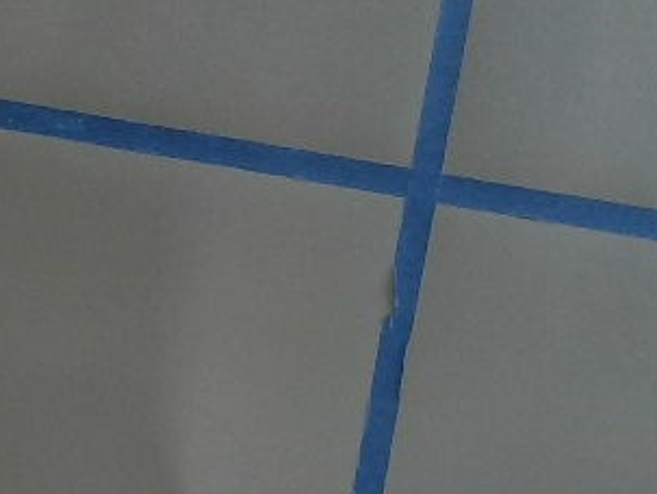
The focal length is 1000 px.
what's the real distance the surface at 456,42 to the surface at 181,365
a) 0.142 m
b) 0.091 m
a
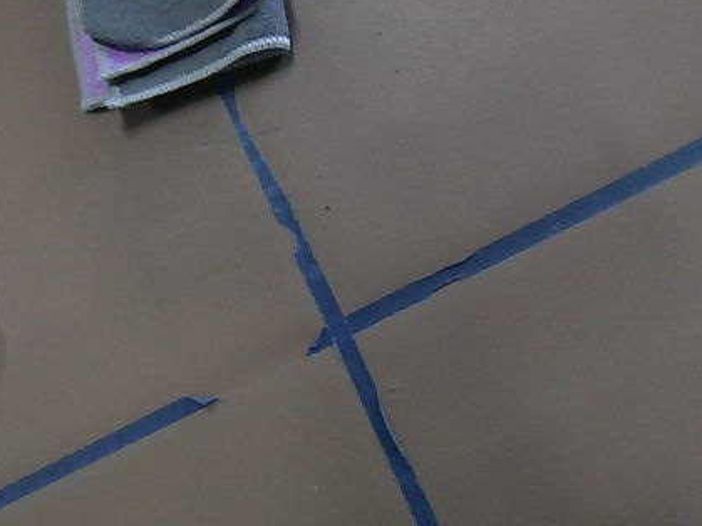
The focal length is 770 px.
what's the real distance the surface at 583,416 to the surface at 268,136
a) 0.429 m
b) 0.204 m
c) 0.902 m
b
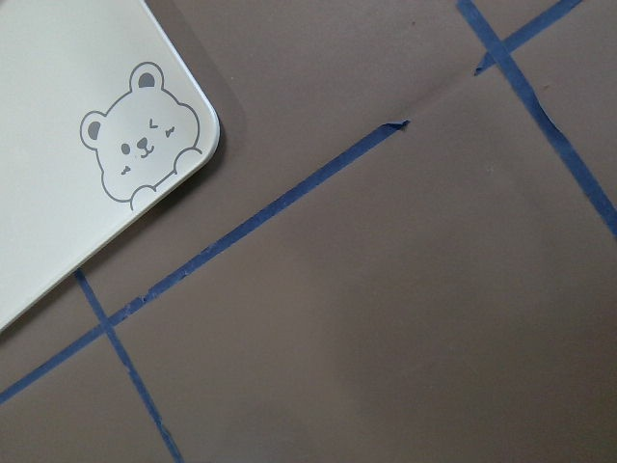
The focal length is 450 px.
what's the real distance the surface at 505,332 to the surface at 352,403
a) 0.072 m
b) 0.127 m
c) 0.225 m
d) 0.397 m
b
